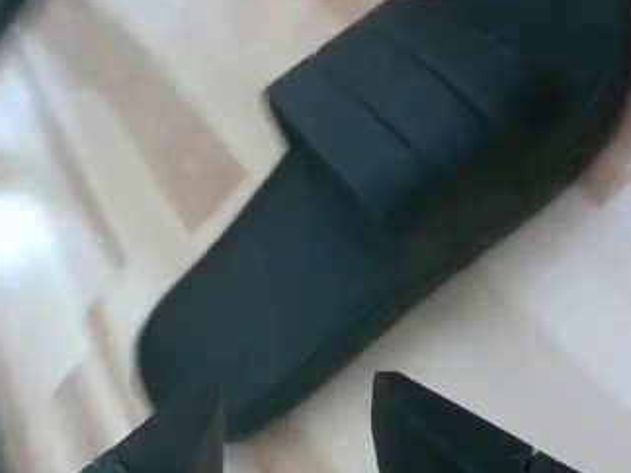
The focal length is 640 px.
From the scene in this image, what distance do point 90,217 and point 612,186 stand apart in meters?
0.300

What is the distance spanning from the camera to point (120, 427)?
1.037 feet

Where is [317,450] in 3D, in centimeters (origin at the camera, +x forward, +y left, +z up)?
(25.2, 0.0, -8.6)

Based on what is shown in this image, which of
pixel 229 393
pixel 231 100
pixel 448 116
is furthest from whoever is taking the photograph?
pixel 231 100

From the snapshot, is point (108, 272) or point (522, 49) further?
point (108, 272)

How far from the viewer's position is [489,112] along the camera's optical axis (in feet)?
0.699

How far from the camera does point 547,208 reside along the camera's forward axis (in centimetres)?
24.3

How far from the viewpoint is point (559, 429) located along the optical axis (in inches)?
8.28

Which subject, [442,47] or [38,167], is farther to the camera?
[38,167]

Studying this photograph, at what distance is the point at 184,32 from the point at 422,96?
25.1cm

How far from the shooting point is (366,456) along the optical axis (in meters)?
0.240

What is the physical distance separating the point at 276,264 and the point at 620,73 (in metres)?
0.139

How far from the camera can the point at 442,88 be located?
0.717 ft

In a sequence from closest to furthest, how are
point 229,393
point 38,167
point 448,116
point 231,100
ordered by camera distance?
point 448,116 < point 229,393 < point 231,100 < point 38,167

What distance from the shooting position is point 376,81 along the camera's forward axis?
22.9 cm

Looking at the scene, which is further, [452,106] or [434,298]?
[434,298]

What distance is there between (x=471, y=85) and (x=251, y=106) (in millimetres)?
165

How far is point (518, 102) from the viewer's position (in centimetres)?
21.4

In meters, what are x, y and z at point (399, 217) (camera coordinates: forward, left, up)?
(0.211, -0.026, 0.006)

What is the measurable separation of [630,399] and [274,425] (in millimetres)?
134

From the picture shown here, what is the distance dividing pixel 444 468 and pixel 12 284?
0.419m

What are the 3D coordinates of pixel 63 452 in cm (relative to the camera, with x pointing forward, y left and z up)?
(33.2, 14.1, -12.0)

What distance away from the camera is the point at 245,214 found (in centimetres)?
28.4
